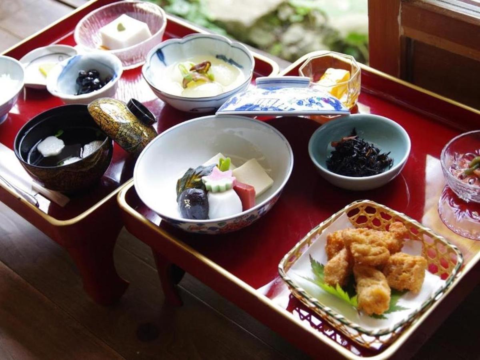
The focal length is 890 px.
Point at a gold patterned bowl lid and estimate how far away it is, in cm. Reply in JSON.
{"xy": [124, 122], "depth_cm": 93.1}
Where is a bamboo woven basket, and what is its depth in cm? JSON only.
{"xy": [377, 220], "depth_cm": 86.0}
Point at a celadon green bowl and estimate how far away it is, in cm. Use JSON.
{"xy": [369, 134], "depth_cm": 93.8}
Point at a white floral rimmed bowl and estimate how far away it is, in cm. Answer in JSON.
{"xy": [199, 151], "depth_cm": 94.6}
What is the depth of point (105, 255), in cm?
96.0
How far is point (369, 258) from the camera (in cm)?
80.1
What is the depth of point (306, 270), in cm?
82.6
